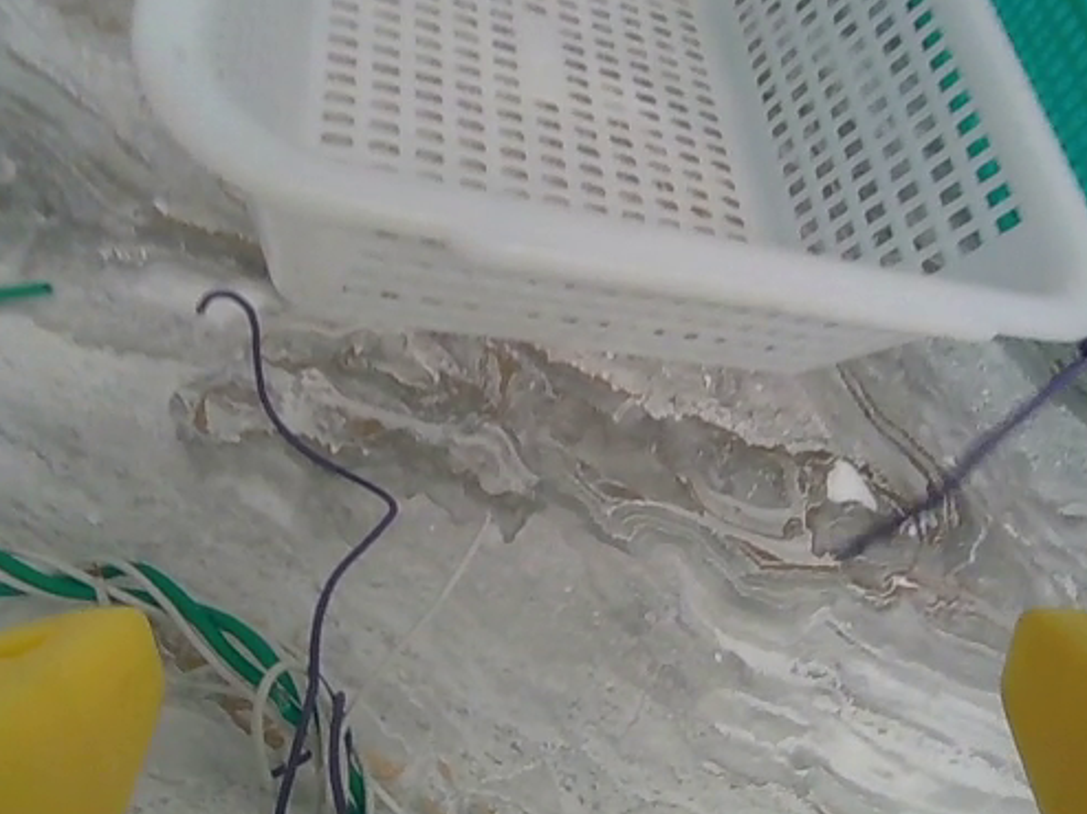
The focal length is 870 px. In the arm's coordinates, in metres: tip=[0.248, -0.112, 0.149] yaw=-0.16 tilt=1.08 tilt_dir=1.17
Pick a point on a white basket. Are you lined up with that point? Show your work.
White basket: at (584, 78)
Where the gripper would land if lowered vertically: (340, 786)
Gap right in the picture ~ 0.059 m
Gap up in the picture ~ 0.263 m
Picture right, in the arm's axes = (cos(yaw), sin(yaw)) = (cos(-0.16), sin(-0.16)) = (0.987, -0.159)
Picture up, in the arm's axes = (-sin(yaw), cos(yaw)) = (0.159, 0.987)
Move = gap right * picture right + gap up * picture up = 0.059 * (0.987, -0.159) + 0.263 * (0.159, 0.987) = (0.100, 0.250) m
Target = tip + move = (0.248, -0.112) + (0.100, 0.250) = (0.348, 0.138) m
Distance to move = sqrt(0.100**2 + 0.250**2) = 0.269 m
Lined up (within 0.02 m)? 0.269 >= 0.02, so no
